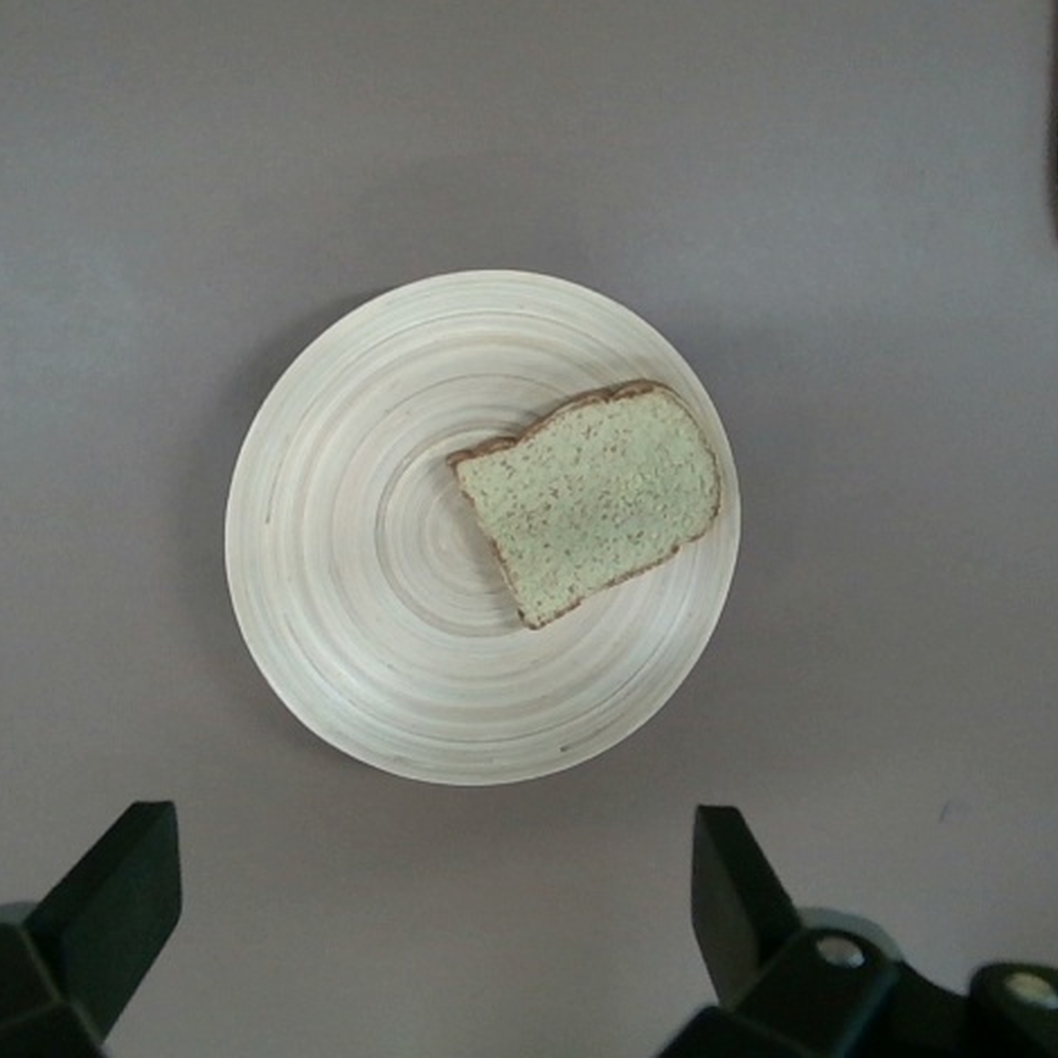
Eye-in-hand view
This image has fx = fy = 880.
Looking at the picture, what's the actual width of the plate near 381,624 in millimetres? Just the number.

299

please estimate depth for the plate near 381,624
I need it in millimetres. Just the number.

520

